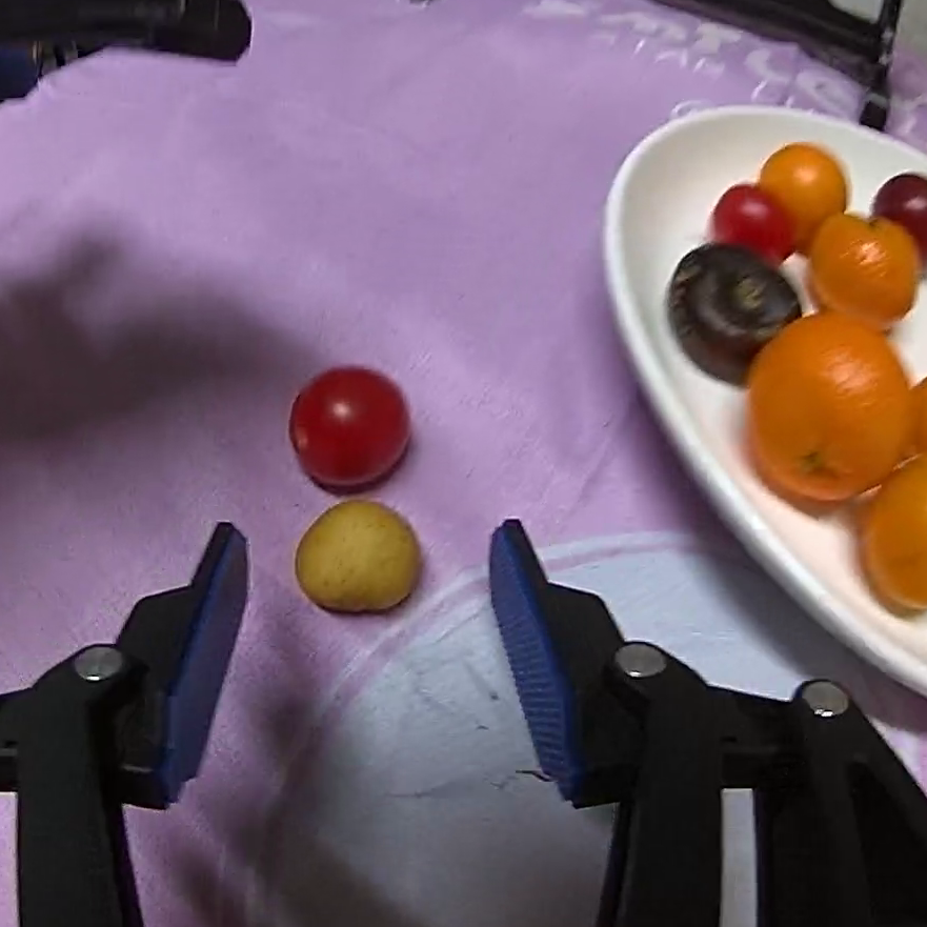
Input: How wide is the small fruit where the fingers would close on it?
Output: Approx. 1.1 in
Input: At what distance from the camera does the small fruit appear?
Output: Approx. 5.1 in
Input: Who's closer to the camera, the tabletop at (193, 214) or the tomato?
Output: The tomato
